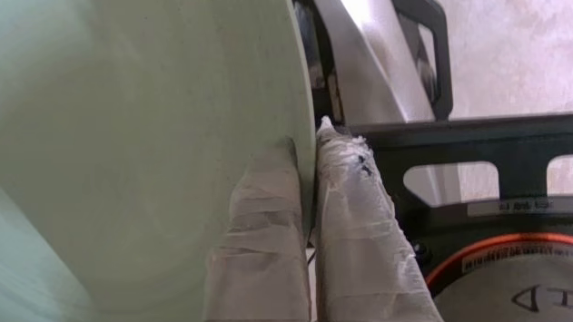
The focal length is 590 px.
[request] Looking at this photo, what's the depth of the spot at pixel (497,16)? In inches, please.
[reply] around 38.7 inches
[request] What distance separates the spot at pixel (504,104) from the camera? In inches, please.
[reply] around 41.0 inches
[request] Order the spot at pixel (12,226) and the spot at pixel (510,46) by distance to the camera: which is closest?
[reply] the spot at pixel (12,226)
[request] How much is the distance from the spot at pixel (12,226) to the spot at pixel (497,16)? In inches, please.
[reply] around 36.8 inches
